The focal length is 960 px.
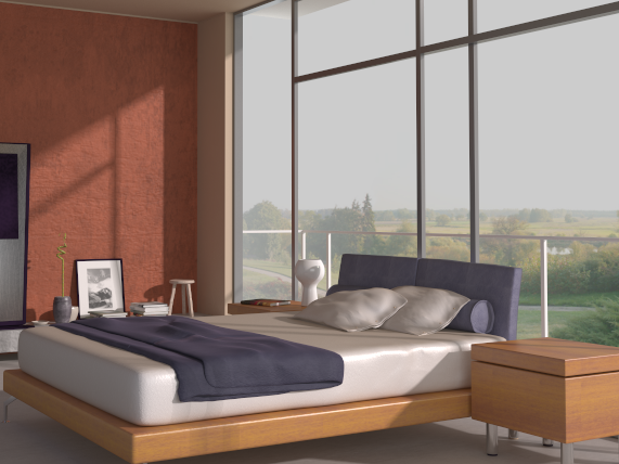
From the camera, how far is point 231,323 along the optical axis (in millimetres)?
5919

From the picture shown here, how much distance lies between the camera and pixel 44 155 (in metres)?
8.63

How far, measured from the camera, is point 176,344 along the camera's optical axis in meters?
4.73

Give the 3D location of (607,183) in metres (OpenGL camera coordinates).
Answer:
(7.65, 1.26, -25.14)

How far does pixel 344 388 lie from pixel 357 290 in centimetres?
170

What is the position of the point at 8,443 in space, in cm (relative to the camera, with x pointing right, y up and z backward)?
(-163, -114, -518)

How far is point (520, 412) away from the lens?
481 cm

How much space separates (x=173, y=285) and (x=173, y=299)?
312 mm

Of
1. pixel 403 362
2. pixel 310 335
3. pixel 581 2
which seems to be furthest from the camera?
pixel 581 2

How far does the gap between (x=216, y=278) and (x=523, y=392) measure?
480cm

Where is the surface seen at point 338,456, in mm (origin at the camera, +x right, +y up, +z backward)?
(146, -1146, -5005)

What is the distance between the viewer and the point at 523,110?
997 inches

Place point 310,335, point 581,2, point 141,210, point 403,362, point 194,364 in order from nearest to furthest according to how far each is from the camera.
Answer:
point 194,364 < point 403,362 < point 310,335 < point 141,210 < point 581,2

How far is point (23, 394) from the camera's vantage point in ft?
17.7

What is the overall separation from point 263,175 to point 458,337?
20995mm

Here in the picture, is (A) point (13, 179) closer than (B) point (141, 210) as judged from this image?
Yes

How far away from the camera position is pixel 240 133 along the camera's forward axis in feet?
29.7

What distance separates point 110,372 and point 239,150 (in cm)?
486

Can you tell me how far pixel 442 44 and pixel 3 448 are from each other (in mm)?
3821

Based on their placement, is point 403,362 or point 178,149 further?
point 178,149

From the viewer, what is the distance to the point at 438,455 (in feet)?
16.6

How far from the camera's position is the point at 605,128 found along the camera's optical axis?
2513cm

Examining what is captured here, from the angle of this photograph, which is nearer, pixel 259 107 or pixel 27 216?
pixel 27 216
